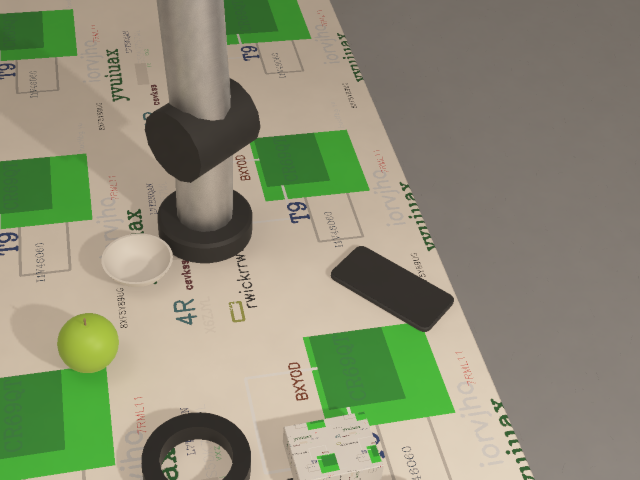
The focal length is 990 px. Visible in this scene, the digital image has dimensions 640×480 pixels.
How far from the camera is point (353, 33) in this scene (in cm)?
288.3

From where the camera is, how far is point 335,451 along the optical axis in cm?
103.7

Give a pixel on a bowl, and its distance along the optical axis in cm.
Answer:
[137, 259], 124.9 cm

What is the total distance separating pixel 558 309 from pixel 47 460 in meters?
1.38

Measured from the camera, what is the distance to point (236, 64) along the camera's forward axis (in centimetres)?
157.0

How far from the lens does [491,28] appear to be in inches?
116.14

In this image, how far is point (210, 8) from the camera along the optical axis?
3.424 ft

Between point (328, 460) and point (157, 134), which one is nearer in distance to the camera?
point (328, 460)

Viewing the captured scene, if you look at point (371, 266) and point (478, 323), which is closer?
point (371, 266)

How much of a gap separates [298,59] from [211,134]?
50.1 centimetres

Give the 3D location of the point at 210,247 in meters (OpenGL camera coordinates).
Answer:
(-0.137, -0.009, -1.234)

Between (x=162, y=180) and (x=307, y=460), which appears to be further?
(x=162, y=180)

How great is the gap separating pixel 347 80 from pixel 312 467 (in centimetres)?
72.7

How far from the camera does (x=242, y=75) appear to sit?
1.55 metres

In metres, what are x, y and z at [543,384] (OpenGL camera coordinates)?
(0.455, -0.294, -2.010)

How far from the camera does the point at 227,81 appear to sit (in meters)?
1.12

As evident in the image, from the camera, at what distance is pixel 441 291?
1238mm

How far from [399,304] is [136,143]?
46.6 cm
